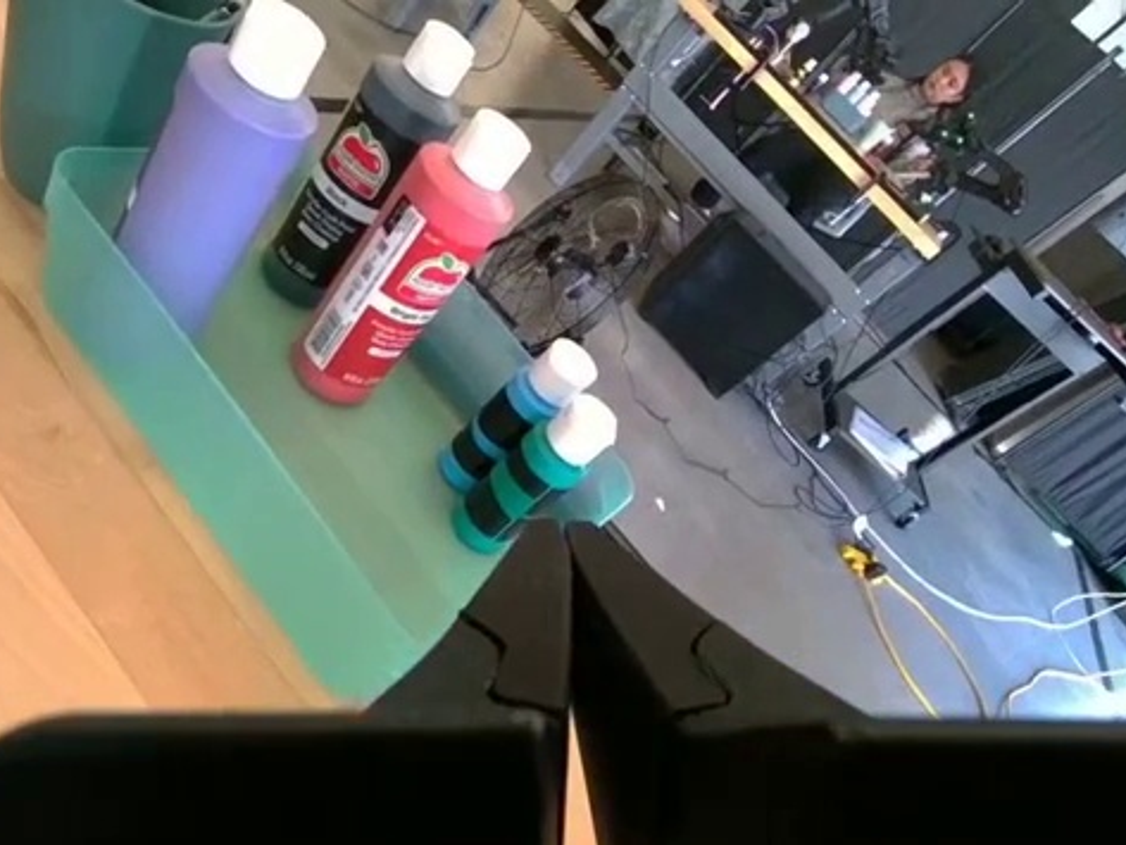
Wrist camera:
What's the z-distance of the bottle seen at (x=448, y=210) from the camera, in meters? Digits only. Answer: 0.33
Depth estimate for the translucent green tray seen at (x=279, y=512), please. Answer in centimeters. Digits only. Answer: 28
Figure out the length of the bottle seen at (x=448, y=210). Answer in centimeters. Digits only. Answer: 16
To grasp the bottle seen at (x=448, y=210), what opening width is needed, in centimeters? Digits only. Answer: 5
